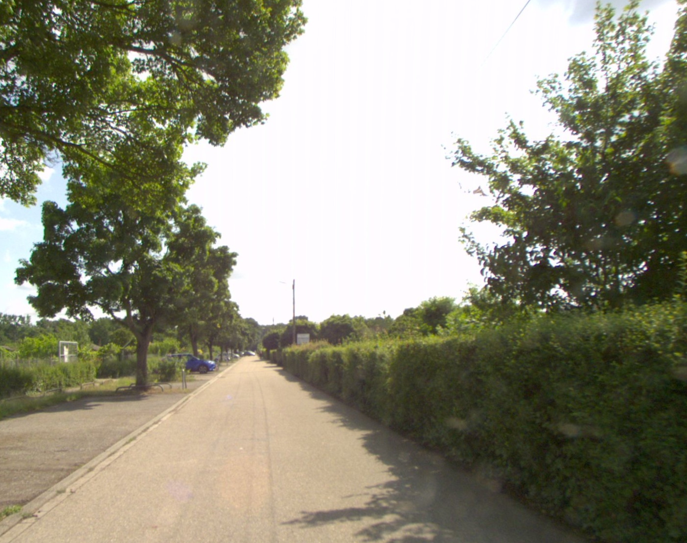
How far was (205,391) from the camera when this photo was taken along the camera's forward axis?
17355mm

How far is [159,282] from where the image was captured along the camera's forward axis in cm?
1415

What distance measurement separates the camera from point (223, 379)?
25.3 metres

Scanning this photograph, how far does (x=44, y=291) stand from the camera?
43.9ft

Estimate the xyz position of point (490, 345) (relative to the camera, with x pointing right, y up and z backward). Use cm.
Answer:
(156, -84, -527)

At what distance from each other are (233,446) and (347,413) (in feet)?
14.8

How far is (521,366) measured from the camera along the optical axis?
4.63 meters

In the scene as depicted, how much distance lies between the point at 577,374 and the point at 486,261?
3352mm

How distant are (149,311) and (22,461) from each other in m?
11.1

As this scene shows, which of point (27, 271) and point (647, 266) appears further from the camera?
point (27, 271)

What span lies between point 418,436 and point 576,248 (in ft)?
12.0

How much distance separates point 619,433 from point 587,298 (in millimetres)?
3685

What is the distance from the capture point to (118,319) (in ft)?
61.4

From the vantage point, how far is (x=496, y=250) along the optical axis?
729 centimetres

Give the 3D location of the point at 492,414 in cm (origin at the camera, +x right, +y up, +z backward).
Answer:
(161, -161, -520)

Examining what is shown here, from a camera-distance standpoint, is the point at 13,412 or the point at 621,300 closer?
the point at 621,300

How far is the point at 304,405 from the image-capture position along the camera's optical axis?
1273cm

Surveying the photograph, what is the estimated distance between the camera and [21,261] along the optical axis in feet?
49.6

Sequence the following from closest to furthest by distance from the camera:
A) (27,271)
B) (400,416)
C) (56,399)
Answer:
(400,416) → (56,399) → (27,271)

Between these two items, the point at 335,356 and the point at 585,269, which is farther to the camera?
the point at 335,356

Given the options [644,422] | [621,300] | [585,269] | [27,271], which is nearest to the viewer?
[644,422]

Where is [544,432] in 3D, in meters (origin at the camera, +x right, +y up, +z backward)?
(1.78, -1.48, -4.30)

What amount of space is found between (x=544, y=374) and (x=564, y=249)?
208 cm
